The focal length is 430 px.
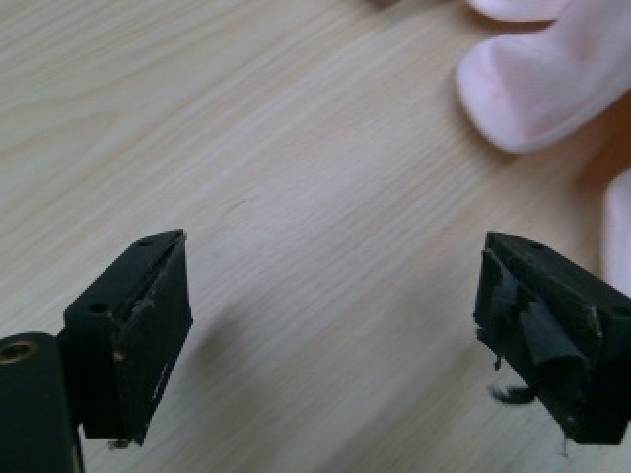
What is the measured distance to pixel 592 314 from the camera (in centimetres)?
6.7

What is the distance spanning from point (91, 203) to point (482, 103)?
0.134 meters

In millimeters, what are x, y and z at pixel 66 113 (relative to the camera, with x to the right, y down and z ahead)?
(-89, -44, 147)

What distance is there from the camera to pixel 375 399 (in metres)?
0.106

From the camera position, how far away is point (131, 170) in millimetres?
136

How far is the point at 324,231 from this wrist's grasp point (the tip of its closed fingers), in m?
0.016

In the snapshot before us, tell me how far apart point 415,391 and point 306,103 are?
9.9 cm

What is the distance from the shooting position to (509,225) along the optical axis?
0.128 m

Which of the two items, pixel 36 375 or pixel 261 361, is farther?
pixel 261 361

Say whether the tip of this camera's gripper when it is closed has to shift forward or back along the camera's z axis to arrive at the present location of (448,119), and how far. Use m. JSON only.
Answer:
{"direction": "forward", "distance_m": 0.034}

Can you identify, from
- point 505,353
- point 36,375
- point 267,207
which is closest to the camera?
point 36,375

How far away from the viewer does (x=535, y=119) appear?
0.144 m

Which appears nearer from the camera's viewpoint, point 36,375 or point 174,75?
point 36,375

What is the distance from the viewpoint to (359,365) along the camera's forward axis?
109 millimetres

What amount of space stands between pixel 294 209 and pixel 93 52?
108mm

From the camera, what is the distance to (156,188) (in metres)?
0.133

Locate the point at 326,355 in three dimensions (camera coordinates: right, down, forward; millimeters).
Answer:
(3, 31, 110)

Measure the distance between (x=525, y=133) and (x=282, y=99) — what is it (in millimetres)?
82

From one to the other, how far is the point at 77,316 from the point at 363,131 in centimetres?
10.8

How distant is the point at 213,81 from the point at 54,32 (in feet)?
0.247

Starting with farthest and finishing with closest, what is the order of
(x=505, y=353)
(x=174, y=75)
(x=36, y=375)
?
(x=174, y=75)
(x=505, y=353)
(x=36, y=375)

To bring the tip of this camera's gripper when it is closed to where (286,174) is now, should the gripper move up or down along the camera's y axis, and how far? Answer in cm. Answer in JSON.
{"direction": "up", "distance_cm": 2.6}

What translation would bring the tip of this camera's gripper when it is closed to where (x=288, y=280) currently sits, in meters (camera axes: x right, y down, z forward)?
(-0.012, 0.006, 0.007)

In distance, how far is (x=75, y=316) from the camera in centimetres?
6.2

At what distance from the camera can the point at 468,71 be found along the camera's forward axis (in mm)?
156

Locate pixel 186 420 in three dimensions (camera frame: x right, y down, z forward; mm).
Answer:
(-32, 45, 103)
